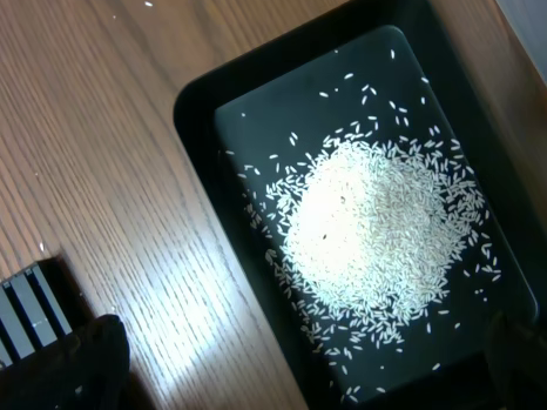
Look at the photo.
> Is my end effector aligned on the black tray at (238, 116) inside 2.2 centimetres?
No
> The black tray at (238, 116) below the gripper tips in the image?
No
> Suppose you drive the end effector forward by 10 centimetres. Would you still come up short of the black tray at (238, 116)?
Yes
